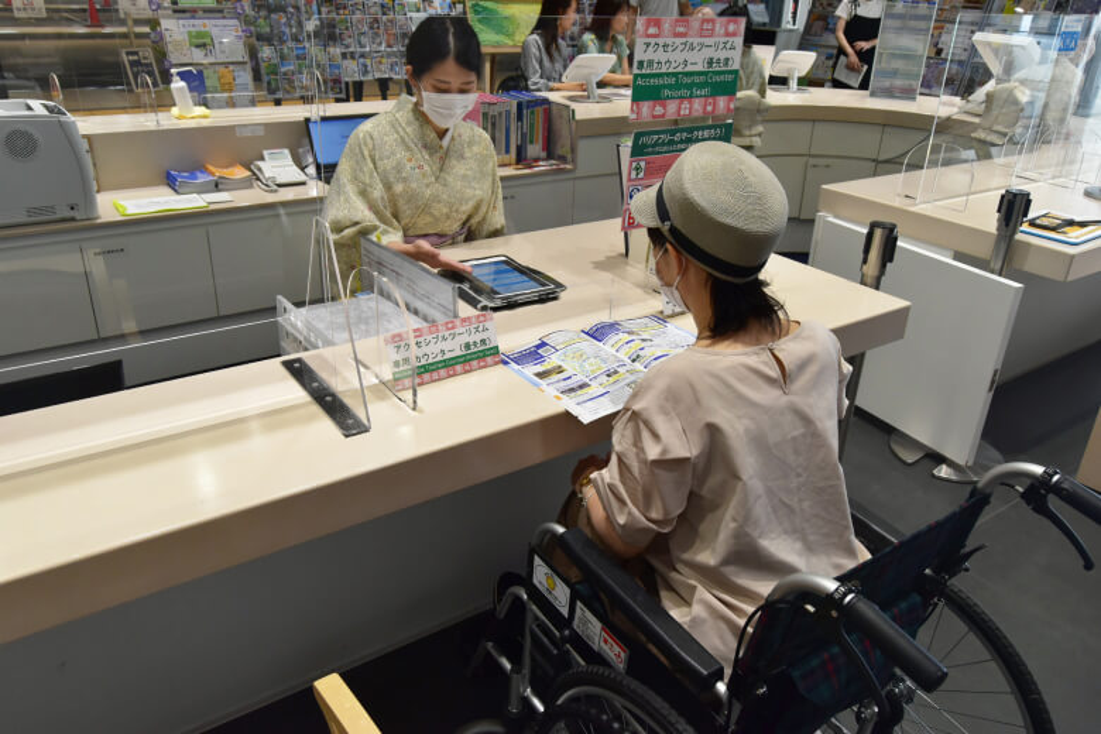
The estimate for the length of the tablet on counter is 0.9 feet.
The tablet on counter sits 7.9 feet from the camera.
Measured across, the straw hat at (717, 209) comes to 0.6 feet.
